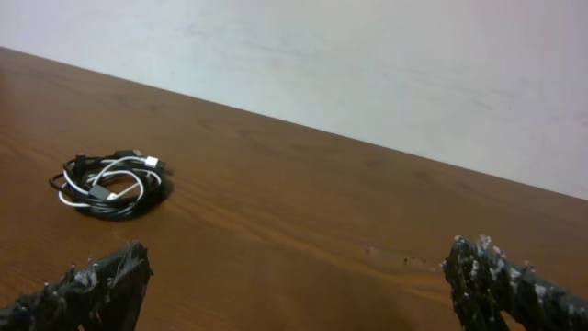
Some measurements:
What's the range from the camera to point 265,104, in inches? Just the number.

25.5

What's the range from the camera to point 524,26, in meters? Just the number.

0.466

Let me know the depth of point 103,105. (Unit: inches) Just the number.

22.6

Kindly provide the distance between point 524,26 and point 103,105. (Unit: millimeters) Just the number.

747

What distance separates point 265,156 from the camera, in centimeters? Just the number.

49.3

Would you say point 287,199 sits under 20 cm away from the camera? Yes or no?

no

